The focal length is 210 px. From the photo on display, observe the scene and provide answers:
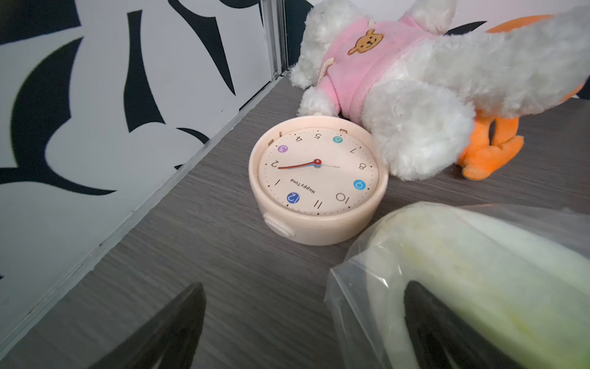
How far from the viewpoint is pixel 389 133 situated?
0.145 m

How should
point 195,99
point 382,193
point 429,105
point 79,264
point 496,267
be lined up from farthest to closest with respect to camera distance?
point 195,99, point 79,264, point 382,193, point 429,105, point 496,267

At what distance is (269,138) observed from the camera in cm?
19.7

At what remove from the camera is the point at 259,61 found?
419 mm

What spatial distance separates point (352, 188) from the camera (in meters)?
0.164

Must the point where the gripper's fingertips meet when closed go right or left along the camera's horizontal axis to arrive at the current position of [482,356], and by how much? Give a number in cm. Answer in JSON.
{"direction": "right", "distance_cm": 5.1}

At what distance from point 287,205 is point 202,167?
0.397 feet

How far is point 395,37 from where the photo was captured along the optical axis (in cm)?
21.2

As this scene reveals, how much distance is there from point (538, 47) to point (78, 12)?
0.362 m

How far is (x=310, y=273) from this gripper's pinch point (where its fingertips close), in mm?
62

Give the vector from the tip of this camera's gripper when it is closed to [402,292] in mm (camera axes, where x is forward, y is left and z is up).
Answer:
(-18, -38, 10)

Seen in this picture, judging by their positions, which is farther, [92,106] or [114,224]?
[114,224]

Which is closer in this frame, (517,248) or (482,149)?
(517,248)

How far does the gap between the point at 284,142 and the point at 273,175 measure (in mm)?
38

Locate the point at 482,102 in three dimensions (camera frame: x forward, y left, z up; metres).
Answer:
(0.176, -0.156, 0.060)

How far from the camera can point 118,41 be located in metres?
0.206

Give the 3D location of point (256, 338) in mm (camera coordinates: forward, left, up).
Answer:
(130, 28, -95)

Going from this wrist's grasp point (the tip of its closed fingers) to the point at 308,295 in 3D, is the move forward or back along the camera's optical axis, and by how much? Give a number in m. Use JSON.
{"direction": "forward", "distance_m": 0.050}

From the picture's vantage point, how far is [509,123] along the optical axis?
0.186 meters

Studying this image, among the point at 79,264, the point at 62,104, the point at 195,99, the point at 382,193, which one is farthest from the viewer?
the point at 195,99

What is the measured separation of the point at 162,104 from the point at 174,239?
178 millimetres

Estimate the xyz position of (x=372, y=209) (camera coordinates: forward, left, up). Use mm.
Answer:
(155, -54, -23)

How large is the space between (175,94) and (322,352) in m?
0.311

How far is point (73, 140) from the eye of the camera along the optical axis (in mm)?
195

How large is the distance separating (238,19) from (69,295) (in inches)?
15.11

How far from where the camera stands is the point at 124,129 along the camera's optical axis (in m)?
0.231

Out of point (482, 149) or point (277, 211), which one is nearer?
point (277, 211)
